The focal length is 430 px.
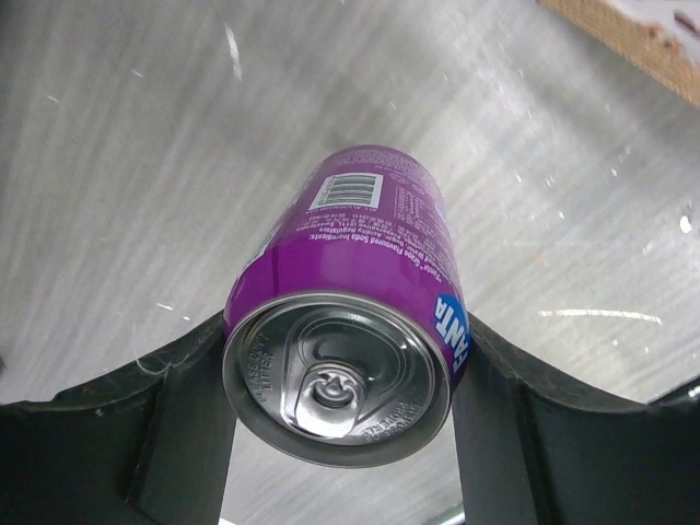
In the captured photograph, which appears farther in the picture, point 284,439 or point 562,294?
point 562,294

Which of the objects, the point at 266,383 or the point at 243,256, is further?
the point at 243,256

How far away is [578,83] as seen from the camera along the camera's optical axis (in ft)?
0.698

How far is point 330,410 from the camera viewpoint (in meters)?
0.110

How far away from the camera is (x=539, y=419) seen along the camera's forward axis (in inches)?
2.73

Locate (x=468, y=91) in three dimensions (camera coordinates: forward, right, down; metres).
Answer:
(0.219, 0.061, -0.089)

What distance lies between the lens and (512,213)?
0.253 m

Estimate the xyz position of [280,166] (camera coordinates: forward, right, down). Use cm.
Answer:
(25.1, -4.0, -5.7)

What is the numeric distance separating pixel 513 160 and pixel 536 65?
49 millimetres

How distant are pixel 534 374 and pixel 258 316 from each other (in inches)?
2.44

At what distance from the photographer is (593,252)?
0.261 meters

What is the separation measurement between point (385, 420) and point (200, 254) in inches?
8.42

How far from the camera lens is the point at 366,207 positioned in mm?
117

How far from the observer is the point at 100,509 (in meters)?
0.063

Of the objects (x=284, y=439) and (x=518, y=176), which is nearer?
(x=284, y=439)

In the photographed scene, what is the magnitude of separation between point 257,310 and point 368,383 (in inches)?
1.29

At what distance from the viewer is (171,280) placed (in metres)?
0.303
